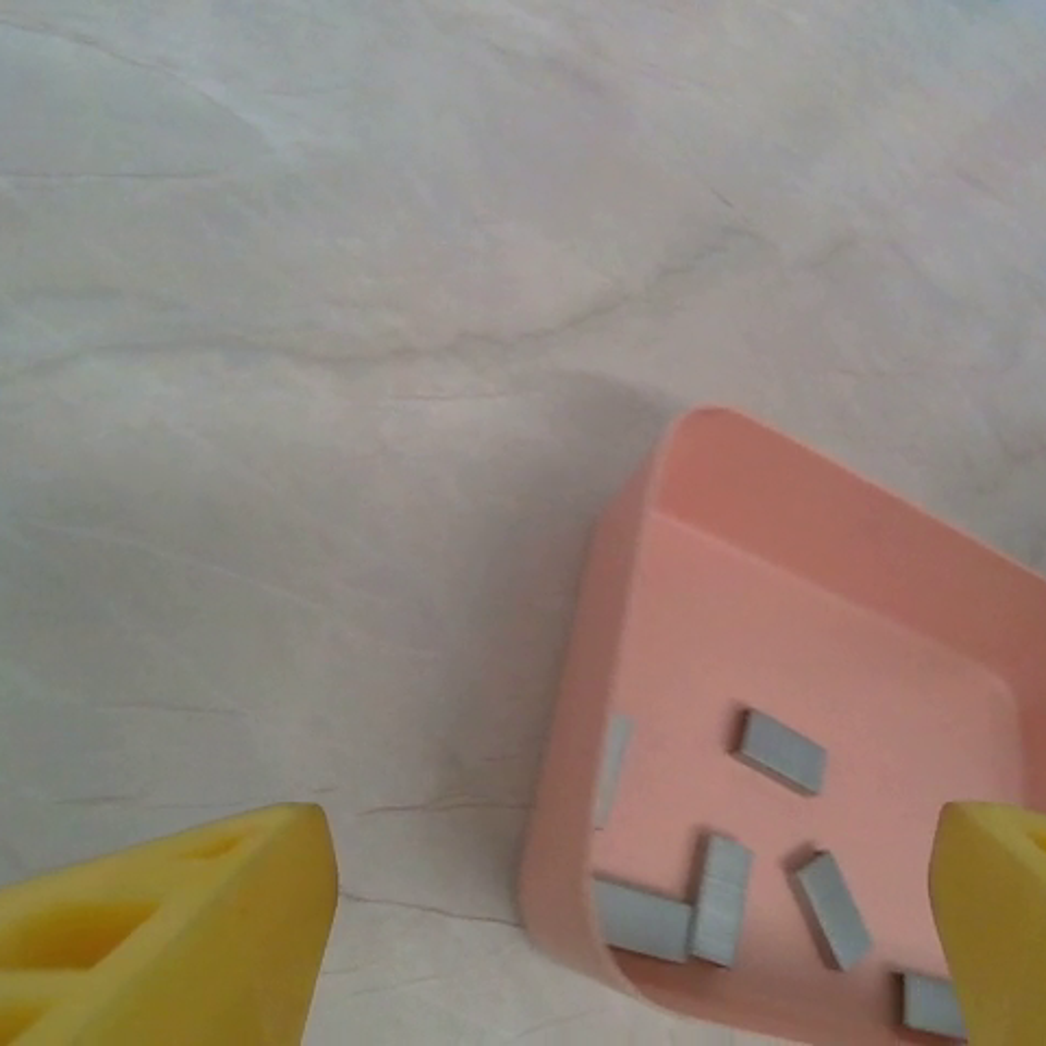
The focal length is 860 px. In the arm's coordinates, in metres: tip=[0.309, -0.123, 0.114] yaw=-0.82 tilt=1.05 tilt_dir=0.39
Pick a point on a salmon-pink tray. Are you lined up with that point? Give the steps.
Salmon-pink tray: at (857, 497)
Where the gripper would land if it went straight down: (369, 910)
Offset right in the picture ≈ 0.103 m
Offset up in the picture ≈ 0.102 m
Picture right, in the arm's axes = (cos(yaw), sin(yaw)) = (cos(-0.82), sin(-0.82)) = (0.682, -0.731)
Picture up, in the arm's axes = (-sin(yaw), cos(yaw)) = (0.731, 0.682)
Move = offset right × picture right + offset up × picture up = 0.103 × (0.682, -0.731) + 0.102 × (0.731, 0.682) = (0.145, -0.006) m
New position = tip + move = (0.309, -0.123) + (0.145, -0.006) = (0.454, -0.129) m
Length of the move = √(0.145² + (-0.006)²) = 0.145 m
Lined up (within 0.02 m)? 0.145 ≥ 0.02, so no
